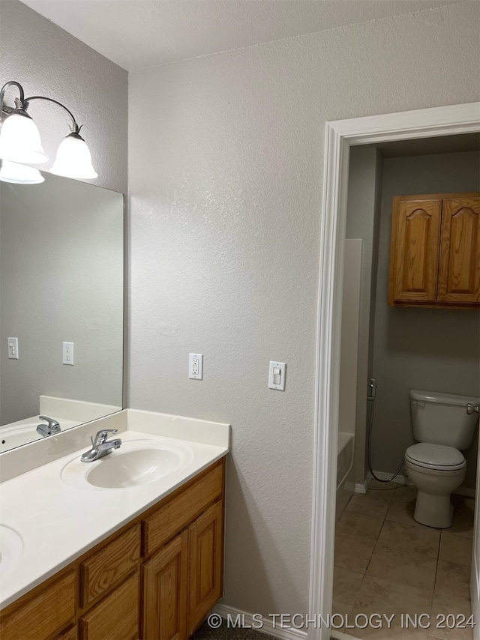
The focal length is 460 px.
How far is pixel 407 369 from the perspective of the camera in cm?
352

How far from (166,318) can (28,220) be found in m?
0.72

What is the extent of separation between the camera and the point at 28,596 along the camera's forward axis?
1.12 metres

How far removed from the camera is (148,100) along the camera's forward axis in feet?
7.07

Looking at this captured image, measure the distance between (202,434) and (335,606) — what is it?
107 cm

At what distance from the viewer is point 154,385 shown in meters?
2.23

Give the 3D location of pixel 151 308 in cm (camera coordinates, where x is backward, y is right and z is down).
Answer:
(-221, -42, -6)

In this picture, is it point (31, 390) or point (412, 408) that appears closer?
point (31, 390)

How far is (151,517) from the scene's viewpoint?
1565mm

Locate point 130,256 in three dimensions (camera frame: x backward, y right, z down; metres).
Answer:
(-2.24, -0.53, -0.31)

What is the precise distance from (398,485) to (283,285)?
240cm

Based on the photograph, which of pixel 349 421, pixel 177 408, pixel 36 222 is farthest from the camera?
pixel 349 421

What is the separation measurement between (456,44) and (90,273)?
1680mm

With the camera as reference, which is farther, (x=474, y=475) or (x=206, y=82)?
(x=474, y=475)

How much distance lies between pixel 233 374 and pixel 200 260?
533 millimetres

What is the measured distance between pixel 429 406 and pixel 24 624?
291cm

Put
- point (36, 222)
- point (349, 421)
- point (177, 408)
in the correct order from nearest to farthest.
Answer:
point (36, 222)
point (177, 408)
point (349, 421)

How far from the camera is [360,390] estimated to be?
3379mm

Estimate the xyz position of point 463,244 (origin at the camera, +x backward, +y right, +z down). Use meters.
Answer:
(-3.08, 1.49, -0.50)

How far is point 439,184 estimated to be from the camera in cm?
336

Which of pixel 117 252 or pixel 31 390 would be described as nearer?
pixel 31 390

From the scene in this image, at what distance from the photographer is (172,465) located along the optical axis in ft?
6.47

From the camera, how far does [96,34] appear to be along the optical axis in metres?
1.88
